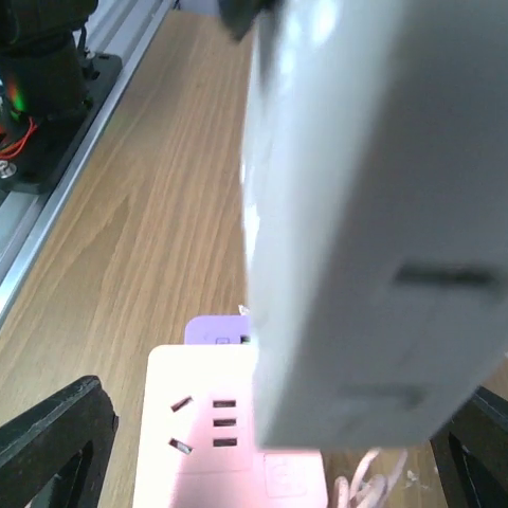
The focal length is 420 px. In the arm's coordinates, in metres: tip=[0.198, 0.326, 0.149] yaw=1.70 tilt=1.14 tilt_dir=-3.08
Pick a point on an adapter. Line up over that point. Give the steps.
Adapter: at (200, 459)
Going straight down, the gripper lands at: (250, 450)
Offset right in the image ≈ -0.016 m
Offset up in the image ≈ -0.003 m
Image right, in the arm's axes = (cos(yaw), sin(yaw)) = (cos(1.70), sin(1.70)) = (-0.129, 0.992)
Image up, in the arm's axes = (-sin(yaw), cos(yaw)) = (-0.992, -0.129)
Move = offset right * image right + offset up * image up = -0.016 * (-0.129, 0.992) + (-0.003) * (-0.992, -0.129) = (0.005, -0.015) m
Target = tip + move = (0.198, 0.326) + (0.005, -0.015) = (0.203, 0.311) m
Length of the move = sqrt(0.005^2 + (-0.015)^2) = 0.016 m
Lined up to begin with (within 0.02 m)? 0.016 < 0.02, so yes
